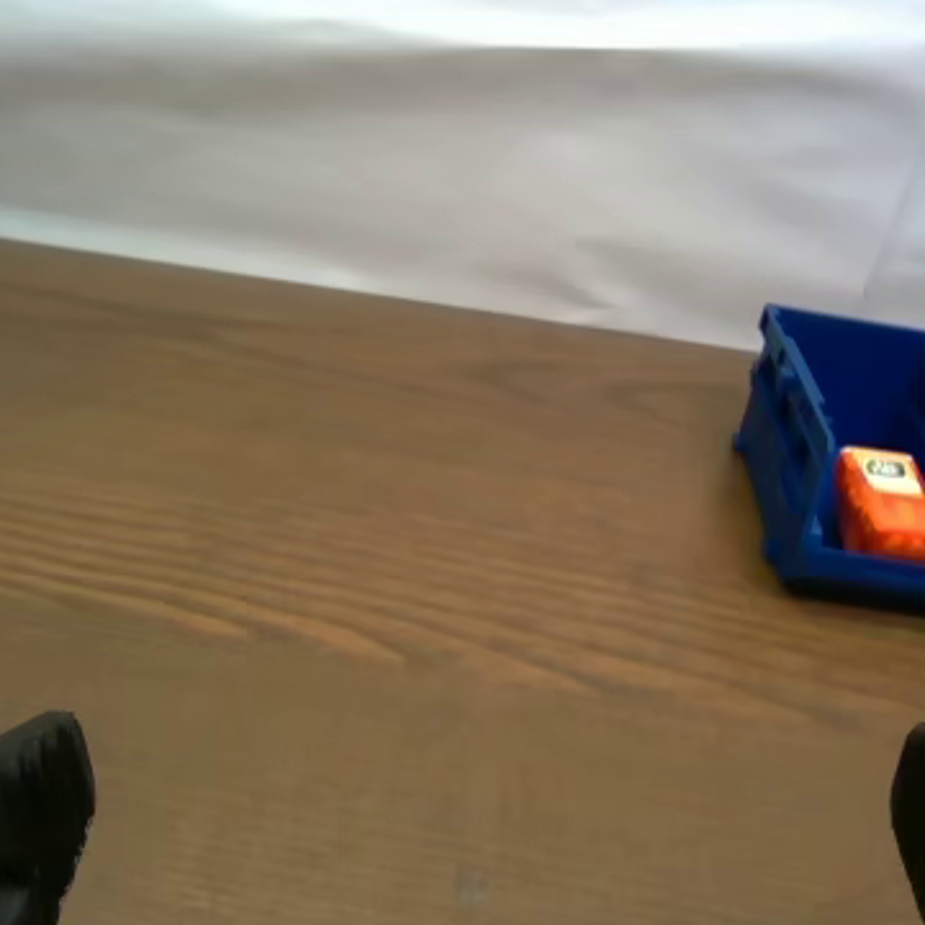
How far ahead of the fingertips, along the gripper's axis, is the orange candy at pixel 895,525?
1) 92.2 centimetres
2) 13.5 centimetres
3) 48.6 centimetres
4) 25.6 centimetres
4

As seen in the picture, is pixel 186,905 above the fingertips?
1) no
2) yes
1

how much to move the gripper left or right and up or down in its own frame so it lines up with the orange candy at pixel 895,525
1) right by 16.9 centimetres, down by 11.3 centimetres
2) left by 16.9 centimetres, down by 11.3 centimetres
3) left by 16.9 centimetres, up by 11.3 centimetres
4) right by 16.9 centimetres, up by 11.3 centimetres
1

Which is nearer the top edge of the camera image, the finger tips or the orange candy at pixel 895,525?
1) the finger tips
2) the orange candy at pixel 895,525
2

